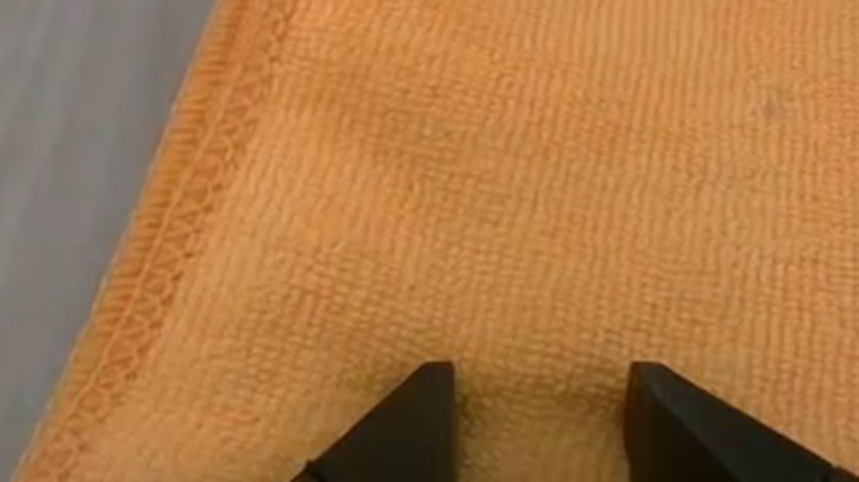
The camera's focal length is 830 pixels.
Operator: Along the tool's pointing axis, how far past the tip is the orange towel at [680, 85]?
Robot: 33 millimeters.
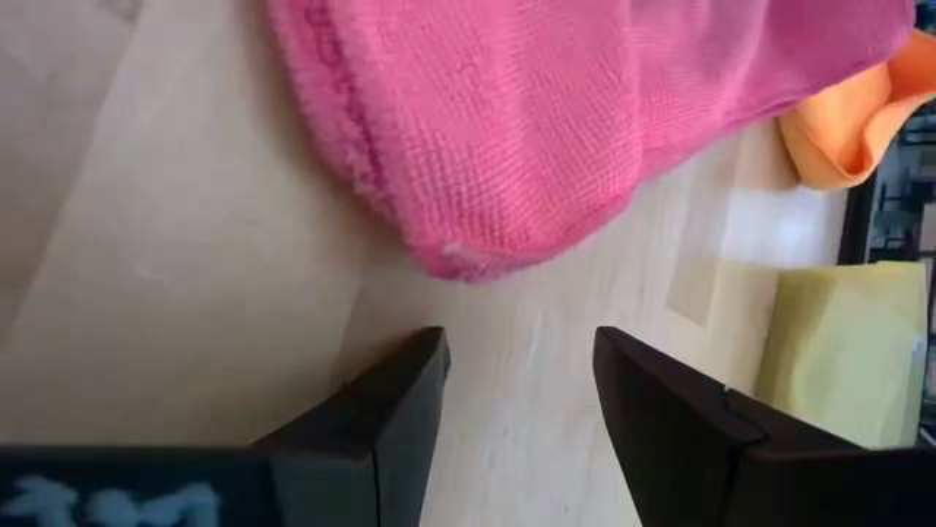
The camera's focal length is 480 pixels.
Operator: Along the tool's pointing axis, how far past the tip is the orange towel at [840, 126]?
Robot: 186 millimeters.
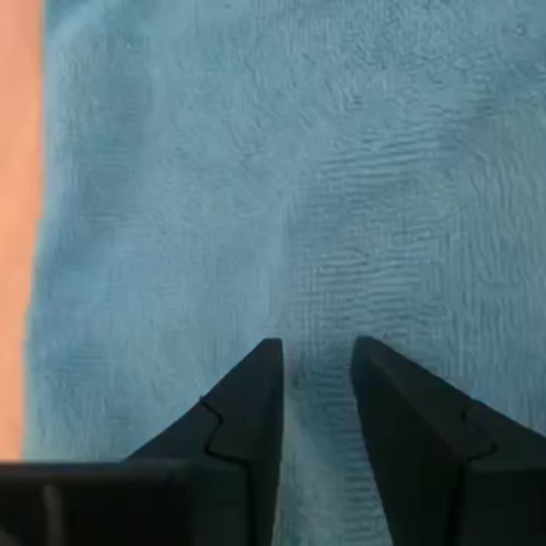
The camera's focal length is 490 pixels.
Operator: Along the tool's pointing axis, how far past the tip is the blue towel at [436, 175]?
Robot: 21 millimeters.
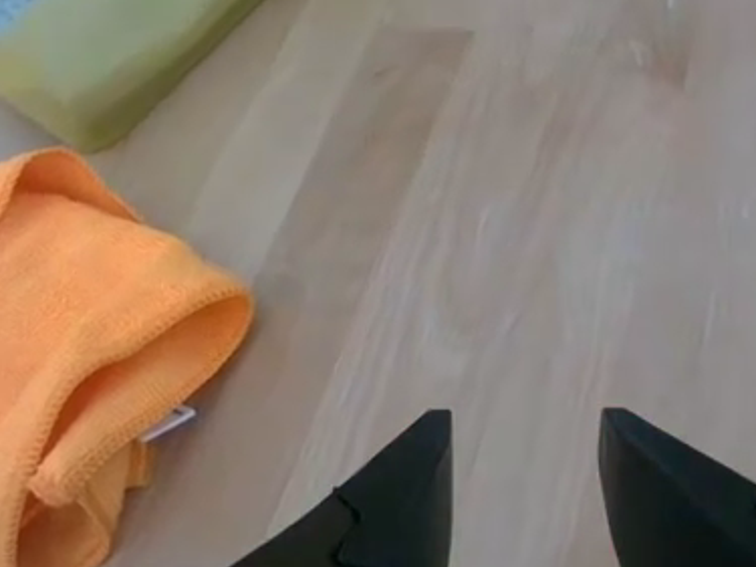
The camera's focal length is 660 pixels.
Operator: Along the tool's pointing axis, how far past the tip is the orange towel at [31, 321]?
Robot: 113 millimeters.
